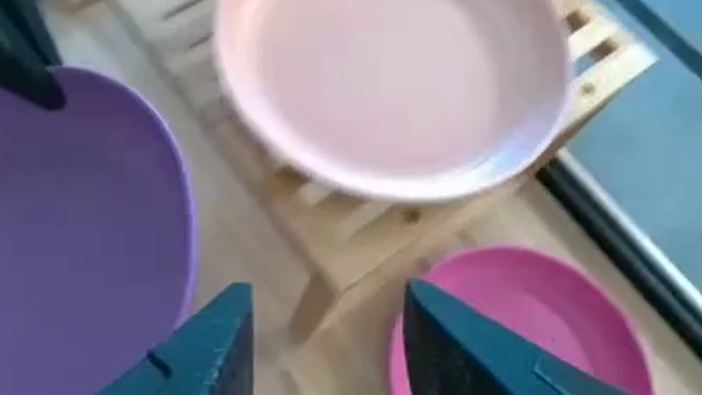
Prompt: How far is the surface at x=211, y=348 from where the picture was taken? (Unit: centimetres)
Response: About 7.3cm.

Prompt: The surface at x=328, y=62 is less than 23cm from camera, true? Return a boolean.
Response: False

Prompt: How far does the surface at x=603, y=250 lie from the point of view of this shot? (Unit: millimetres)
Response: About 518mm.

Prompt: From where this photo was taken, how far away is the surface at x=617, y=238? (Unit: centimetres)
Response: About 51.2cm.

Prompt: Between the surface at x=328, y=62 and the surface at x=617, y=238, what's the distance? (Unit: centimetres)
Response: About 31.4cm.

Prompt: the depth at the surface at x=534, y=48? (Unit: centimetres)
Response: About 34.4cm.

